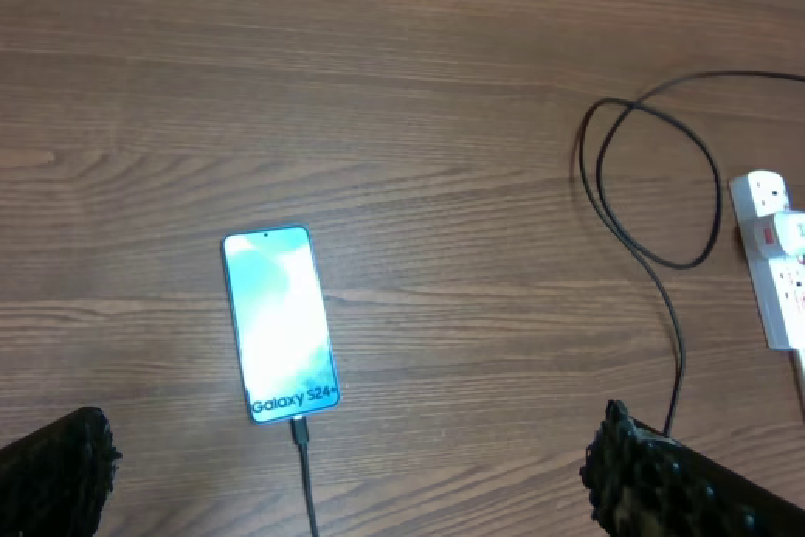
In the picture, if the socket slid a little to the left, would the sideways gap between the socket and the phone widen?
no

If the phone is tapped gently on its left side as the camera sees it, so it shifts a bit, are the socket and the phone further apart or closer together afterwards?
closer together

